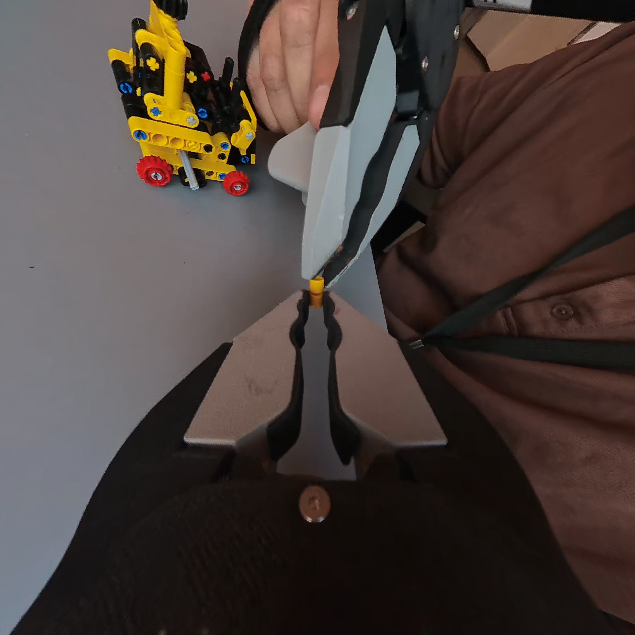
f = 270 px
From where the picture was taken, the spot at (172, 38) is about 4.5 in away.
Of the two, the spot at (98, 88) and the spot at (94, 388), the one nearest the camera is the spot at (94, 388).
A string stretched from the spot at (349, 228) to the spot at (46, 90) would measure 7.0 in.
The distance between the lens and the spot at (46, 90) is 5.6 in.
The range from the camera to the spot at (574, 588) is 1.7 in.
